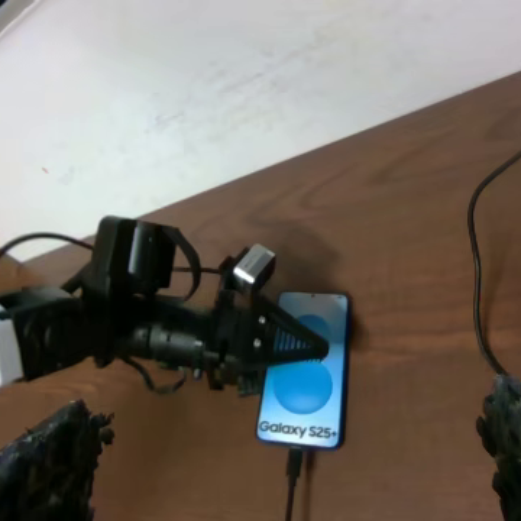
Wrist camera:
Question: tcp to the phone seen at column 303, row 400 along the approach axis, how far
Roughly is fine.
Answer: Estimated 10 inches.

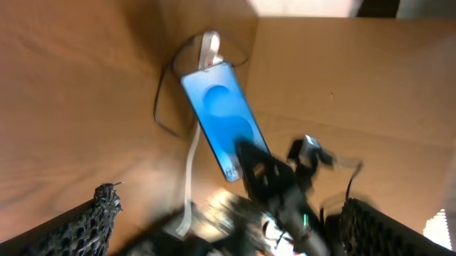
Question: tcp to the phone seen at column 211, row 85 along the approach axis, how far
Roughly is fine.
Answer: Estimated 9 inches.

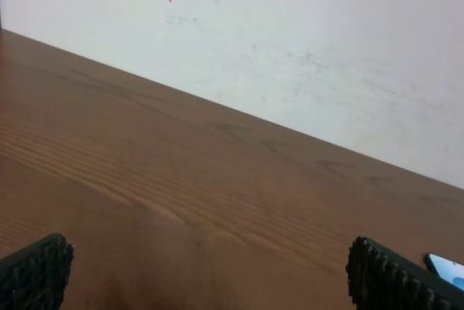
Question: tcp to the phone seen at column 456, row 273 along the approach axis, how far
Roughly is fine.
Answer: Estimated 7 inches.

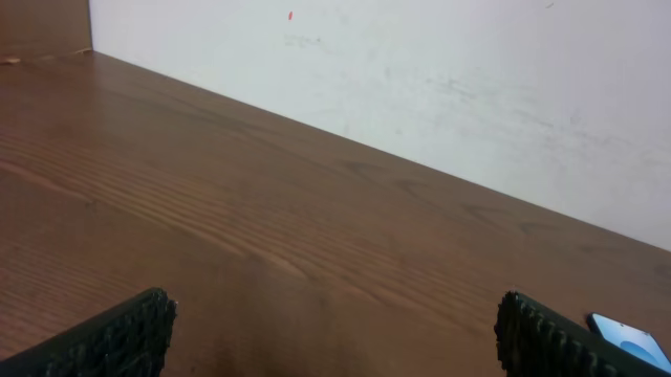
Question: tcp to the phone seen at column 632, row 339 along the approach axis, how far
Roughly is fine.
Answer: Estimated 7 inches.

